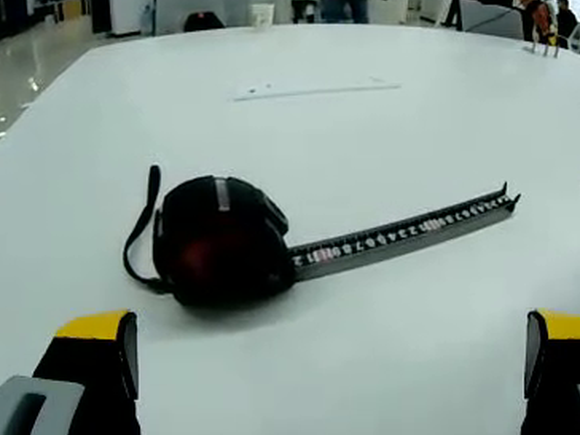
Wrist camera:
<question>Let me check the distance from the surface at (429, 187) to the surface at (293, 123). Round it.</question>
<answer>21 cm</answer>
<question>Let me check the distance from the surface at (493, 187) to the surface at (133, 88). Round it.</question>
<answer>63 cm</answer>
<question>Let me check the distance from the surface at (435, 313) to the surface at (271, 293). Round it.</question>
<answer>12 cm</answer>
